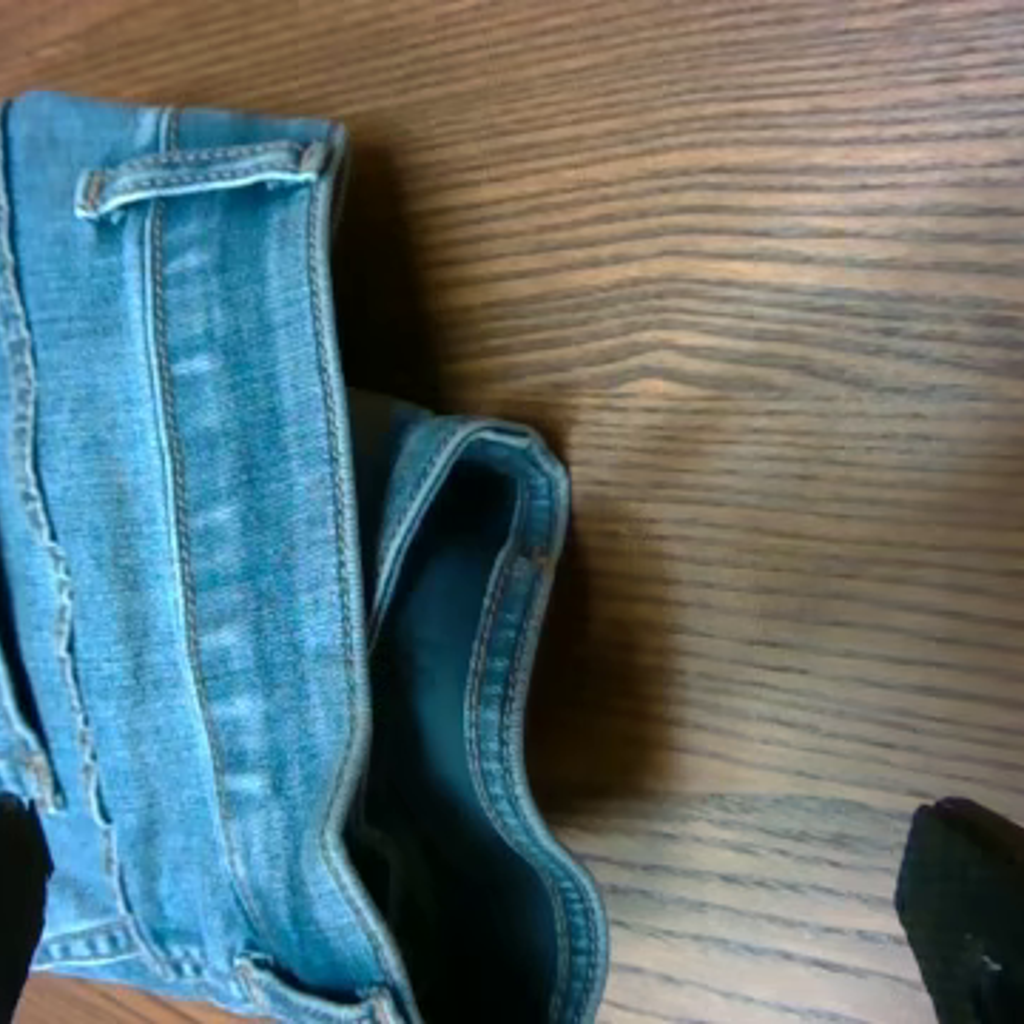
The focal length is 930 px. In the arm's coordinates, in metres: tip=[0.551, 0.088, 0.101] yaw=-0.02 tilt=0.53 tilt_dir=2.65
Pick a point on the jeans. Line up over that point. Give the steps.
Jeans: pixel (103, 573)
Going straight down, the gripper lands at: (719, 591)
Error right in the picture ≈ -0.103 m
Error up in the picture ≈ 0.005 m
Picture right, in the arm's axes = (cos(yaw), sin(yaw)) = (cos(-0.02), sin(-0.02)) = (1.000, -0.020)
Picture up, in the arm's axes = (-sin(yaw), cos(yaw)) = (0.020, 1.000)
Move = error right × picture right + error up × picture up = -0.103 × (1.000, -0.020) + 0.005 × (0.020, 1.000) = (-0.103, 0.007) m
New position = tip + move = (0.551, 0.088) + (-0.103, 0.007) = (0.448, 0.095) m
Length of the move = √((-0.103)² + 0.007²) = 0.103 m
Lined up to begin with (within 0.02 m)? 0.103 ≥ 0.02, so no
